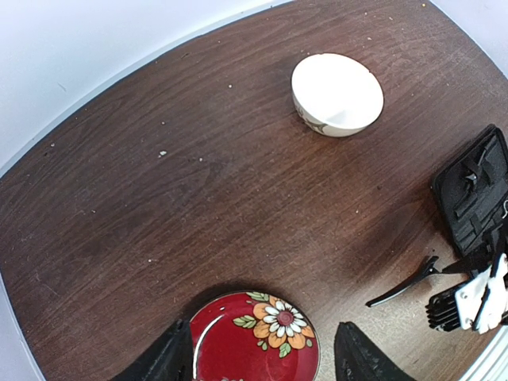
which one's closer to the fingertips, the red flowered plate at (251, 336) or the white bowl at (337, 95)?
red flowered plate
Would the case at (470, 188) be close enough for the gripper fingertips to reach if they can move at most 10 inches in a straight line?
no
